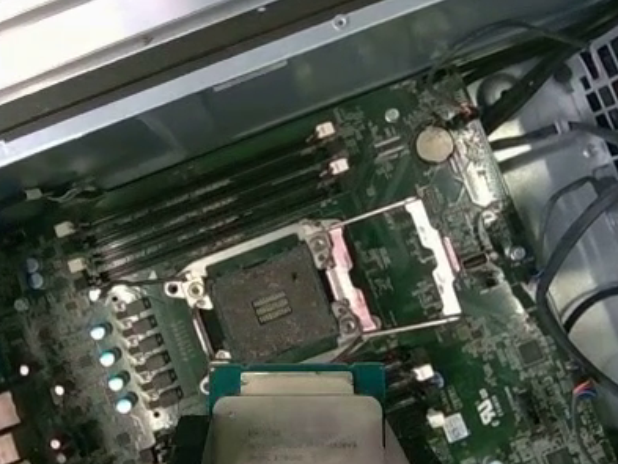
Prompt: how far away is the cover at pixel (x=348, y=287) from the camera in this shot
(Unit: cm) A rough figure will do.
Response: 33

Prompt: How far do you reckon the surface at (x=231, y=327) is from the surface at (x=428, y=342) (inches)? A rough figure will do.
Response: 4

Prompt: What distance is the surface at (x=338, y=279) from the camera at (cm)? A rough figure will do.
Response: 33

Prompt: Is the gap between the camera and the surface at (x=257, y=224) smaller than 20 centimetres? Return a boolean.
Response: false

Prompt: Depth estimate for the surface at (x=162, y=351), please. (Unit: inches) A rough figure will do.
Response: 13

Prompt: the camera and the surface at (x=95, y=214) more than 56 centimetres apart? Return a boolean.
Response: false

